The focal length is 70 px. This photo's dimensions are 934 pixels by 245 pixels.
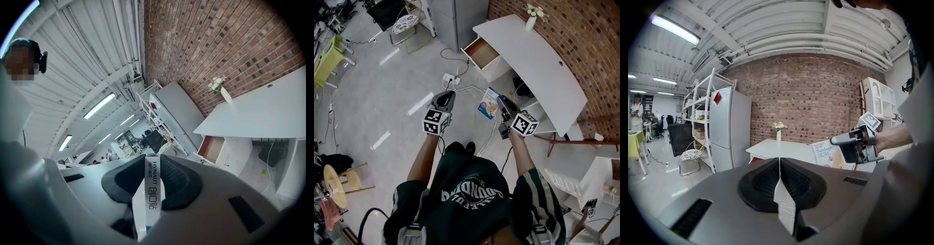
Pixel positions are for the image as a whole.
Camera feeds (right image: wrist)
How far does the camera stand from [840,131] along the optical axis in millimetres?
1075

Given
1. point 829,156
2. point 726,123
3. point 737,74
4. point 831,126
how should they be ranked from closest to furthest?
point 829,156
point 726,123
point 831,126
point 737,74

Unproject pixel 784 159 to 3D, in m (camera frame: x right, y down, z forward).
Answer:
(0.005, 0.053, 0.100)

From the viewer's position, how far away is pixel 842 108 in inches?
41.57

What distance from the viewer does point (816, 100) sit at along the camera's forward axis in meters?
1.157

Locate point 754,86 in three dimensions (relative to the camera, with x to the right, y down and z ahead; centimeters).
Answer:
(-57.3, -79.4, 141.7)

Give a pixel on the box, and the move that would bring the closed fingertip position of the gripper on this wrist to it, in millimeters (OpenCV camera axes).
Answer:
[827,153], offset (124, 34, 68)

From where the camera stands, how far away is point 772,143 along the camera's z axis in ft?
3.854

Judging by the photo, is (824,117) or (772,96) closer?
(824,117)

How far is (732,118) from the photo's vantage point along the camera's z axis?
3.009 feet

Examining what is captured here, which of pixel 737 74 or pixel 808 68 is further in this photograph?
pixel 737 74

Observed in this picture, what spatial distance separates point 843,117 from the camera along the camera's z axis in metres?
1.054

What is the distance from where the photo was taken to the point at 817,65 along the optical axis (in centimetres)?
111.6

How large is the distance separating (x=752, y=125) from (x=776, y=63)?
4.705 feet

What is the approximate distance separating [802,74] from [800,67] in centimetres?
16.7

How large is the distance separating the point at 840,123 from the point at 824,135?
0.374 m

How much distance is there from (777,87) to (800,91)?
434 mm

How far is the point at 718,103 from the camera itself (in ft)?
2.813
